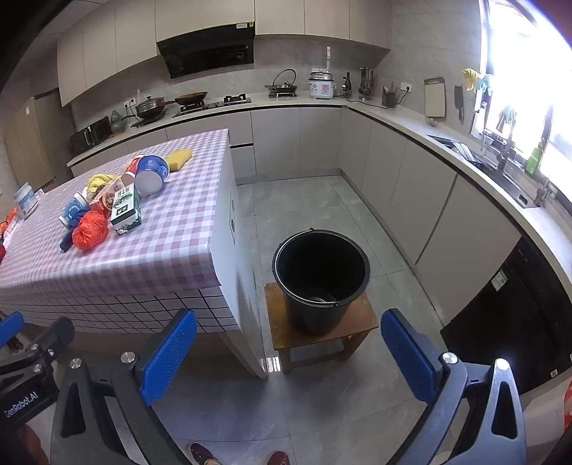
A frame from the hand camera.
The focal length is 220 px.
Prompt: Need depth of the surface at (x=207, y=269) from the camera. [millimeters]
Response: 292 mm

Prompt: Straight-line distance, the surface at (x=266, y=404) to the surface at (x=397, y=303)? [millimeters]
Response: 911 mm

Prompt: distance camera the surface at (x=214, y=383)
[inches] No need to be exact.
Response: 34 in

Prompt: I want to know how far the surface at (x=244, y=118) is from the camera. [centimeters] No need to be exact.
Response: 163 cm

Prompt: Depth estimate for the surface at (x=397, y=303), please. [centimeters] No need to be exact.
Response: 117 cm

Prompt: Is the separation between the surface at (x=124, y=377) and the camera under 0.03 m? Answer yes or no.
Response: no

